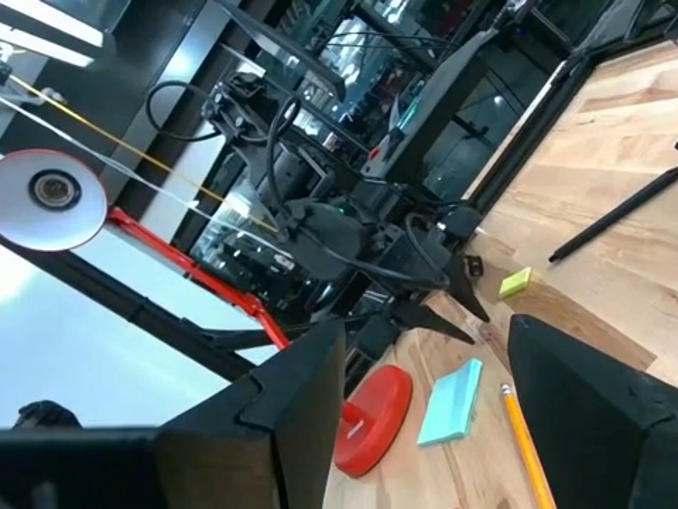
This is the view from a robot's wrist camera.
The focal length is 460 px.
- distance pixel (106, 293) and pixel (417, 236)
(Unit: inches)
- 20.7 inches.
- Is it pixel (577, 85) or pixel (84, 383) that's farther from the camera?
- Pixel (84, 383).
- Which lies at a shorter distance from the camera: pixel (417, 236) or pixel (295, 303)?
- Pixel (417, 236).
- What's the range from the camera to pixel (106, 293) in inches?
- 29.0 inches.
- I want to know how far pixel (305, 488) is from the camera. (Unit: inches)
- 2.9 inches.
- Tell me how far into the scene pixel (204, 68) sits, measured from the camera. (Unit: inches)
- 132.9 inches.
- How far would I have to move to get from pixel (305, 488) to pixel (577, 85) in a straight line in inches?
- 29.5 inches.
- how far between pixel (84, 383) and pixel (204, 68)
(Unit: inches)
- 88.8 inches.
